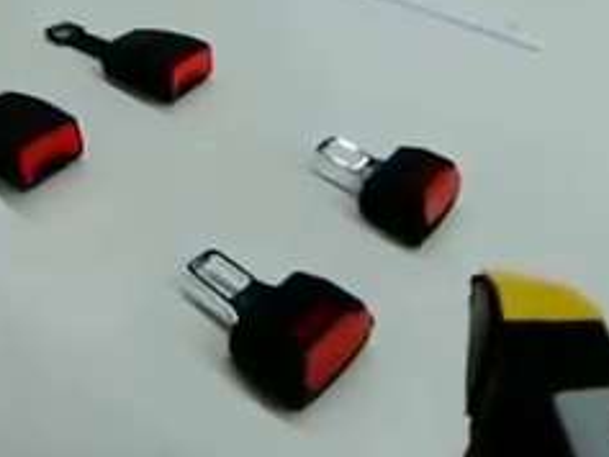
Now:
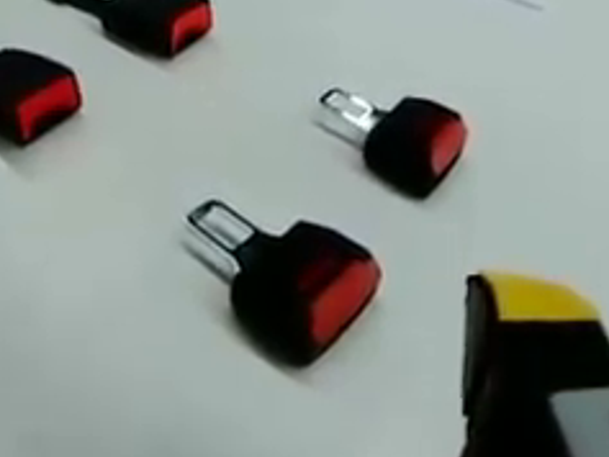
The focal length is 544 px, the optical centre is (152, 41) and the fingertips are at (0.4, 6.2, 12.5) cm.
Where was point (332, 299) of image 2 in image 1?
[326, 347]
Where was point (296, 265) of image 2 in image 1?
[292, 314]
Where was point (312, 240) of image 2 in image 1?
[307, 290]
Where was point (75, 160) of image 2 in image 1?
[77, 206]
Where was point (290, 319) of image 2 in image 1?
[285, 366]
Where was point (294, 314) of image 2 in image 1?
[289, 361]
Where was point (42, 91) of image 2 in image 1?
[45, 136]
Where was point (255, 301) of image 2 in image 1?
[252, 349]
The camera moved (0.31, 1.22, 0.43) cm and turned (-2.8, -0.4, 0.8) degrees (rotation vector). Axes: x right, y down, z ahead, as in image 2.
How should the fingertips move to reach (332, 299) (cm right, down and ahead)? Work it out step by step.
Match in image 1: (326, 347)
Lens distortion: too large to triangulate
Estimated depth ≈ 17.6 cm
Right of the camera ≈ 6.6 cm
Down from the camera ≈ 9.5 cm
Offset = (right, down, depth) - fingertips = (6.6, 9.5, 17.6) - (0.4, 6.2, 12.5) = (6.2, 3.3, 5.1) cm
Between the fingers? no
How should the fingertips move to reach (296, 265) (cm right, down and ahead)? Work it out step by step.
Match in image 1: (292, 314)
Lens distortion: too large to triangulate
Estimated depth ≈ 18.7 cm
Right of the camera ≈ 5.4 cm
Down from the camera ≈ 8.4 cm
Offset = (right, down, depth) - fingertips = (5.4, 8.4, 18.7) - (0.4, 6.2, 12.5) = (5.0, 2.2, 6.2) cm
Between the fingers? no
